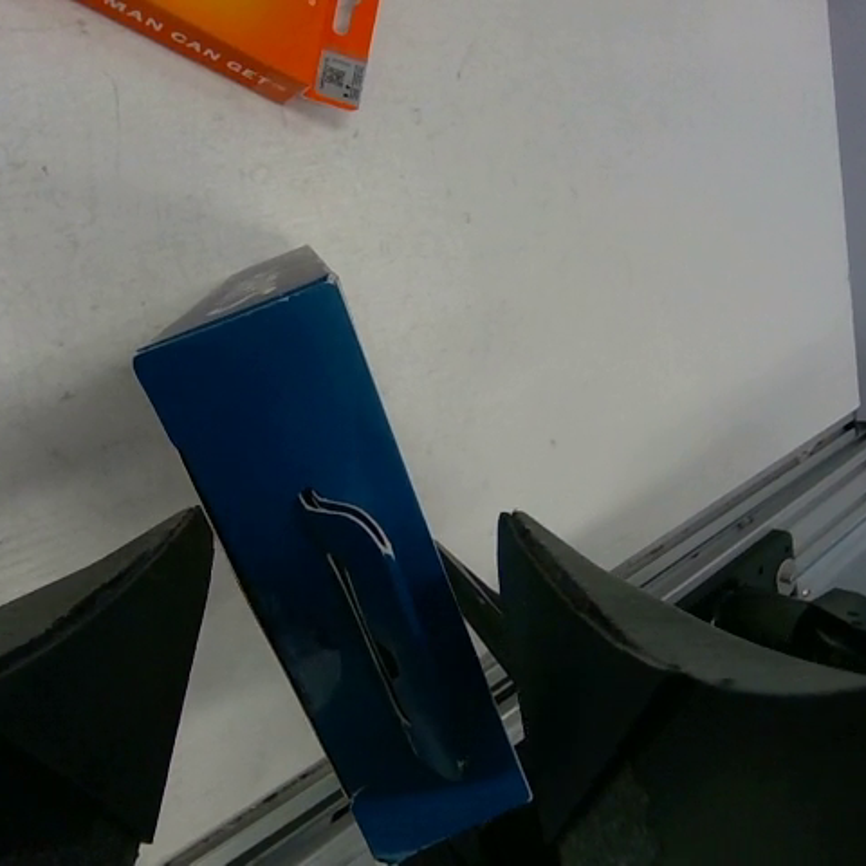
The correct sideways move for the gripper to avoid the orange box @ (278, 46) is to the right.
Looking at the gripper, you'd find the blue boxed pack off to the left in this shot.
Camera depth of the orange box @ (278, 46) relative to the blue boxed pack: farther.
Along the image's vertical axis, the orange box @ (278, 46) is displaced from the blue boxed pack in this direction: up.
